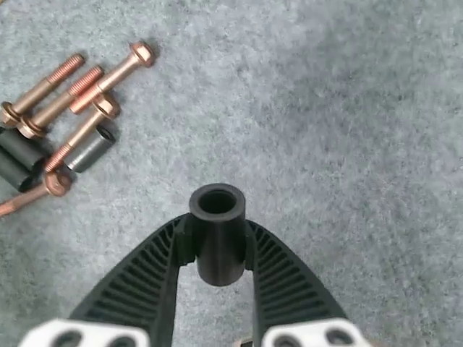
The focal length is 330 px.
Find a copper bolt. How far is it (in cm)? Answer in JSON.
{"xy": [142, 56], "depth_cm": 22.5}
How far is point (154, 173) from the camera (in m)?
0.241
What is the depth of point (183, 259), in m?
0.117
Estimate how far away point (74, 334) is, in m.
0.072
